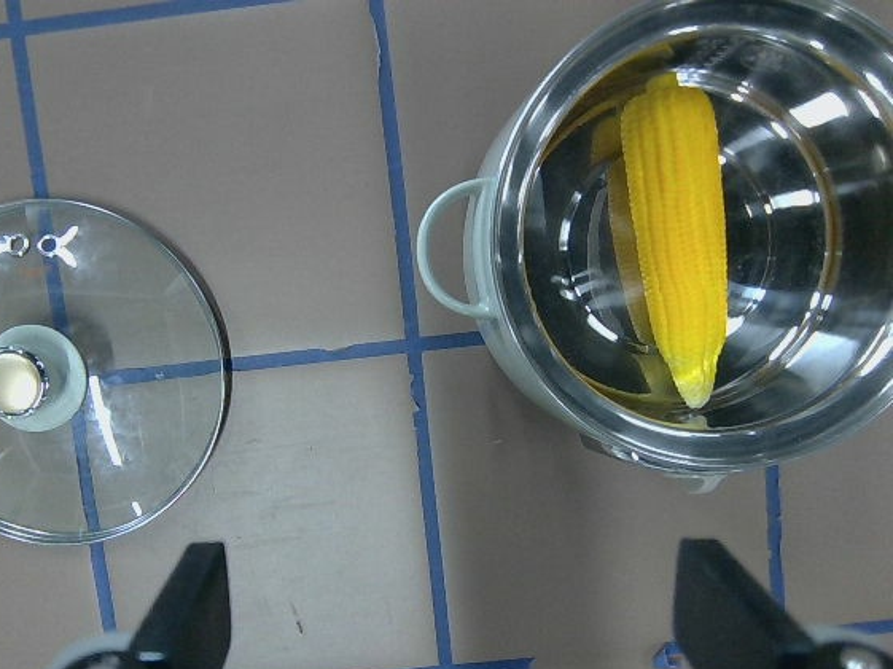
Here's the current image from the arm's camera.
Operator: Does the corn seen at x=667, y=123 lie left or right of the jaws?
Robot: right
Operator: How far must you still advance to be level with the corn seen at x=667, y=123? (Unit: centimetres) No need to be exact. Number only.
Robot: 29
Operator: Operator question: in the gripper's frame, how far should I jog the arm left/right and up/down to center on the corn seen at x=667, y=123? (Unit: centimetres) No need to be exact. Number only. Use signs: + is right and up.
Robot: [13, 12]
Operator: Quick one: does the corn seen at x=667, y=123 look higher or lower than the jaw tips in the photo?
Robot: higher
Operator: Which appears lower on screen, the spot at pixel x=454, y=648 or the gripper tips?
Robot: the spot at pixel x=454, y=648
